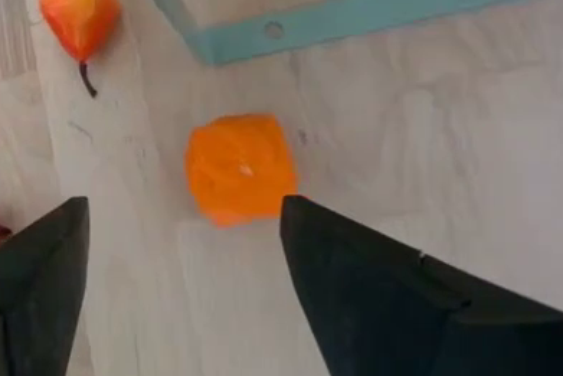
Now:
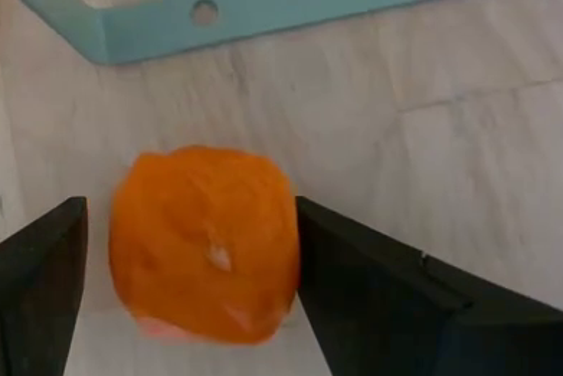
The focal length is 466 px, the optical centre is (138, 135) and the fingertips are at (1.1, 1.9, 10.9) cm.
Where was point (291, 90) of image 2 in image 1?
[330, 79]
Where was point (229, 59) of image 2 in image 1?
[289, 60]
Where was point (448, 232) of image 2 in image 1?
[428, 167]
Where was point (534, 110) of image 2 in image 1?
[486, 90]
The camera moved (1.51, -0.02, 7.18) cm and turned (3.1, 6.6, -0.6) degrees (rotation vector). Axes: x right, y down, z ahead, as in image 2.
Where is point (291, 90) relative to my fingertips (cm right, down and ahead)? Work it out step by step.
Match in image 1: (330, 79)
Lens distortion: small
With the camera's turn undone = (330, 79) rotated by (-3.1, -6.6, 0.6) degrees = (269, 108)
Shift in x = 269 - 291 = -22 px
Pixels from centre = 269 - 138 = 131 px
Depth = (focal length · move right - pixels from centre · move ahead) / shift = (466 · 1.51 - 131 · 7.18) / (-22) = (703.66 - 940.58) / (-22) = -236.92 / (-22) = 10.8 cm
Right of the camera = (x - centre x) · depth / focal length = (291 - 138) · 10.8 / 466 = 3.5 cm
Down from the camera = (y - centre y) · depth / focal length = (90 - 135) · 10.8 / 466 = -1.0 cm
Offset = (right, down, depth) - fingertips = (3.5, -1.0, 10.8) - (1.1, 1.9, 10.9) = (2.4, -2.9, -0.1) cm
Would closing now pinch that exact spot? no
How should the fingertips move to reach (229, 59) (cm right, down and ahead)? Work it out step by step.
Match in image 1: (289, 60)
Lens distortion: small
With the camera's turn undone = (289, 60) rotated by (-3.1, -6.6, 0.6) degrees = (231, 89)
Shift in y = 89 - 59 = 30 px
Pixels from centre = 89 - 135 = -46 px
Depth = (focal length · move down - pixels from centre · move ahead) / shift = (466 · (-0.02) - (-46) · 7.18) / 30 = (-9.32 - (-330.28)) / 30 = 320.96 / 30 = 10.7 cm
Right of the camera = (x - centre x) · depth / focal length = (229 - 138) · 10.7 / 466 = 2.1 cm
Down from the camera = (y - centre y) · depth / focal length = (59 - 135) · 10.7 / 466 = -1.7 cm
Offset = (right, down, depth) - fingertips = (2.1, -1.7, 10.7) - (1.1, 1.9, 10.9) = (1.0, -3.6, -0.2) cm
Would closing now pinch that exact spot? no
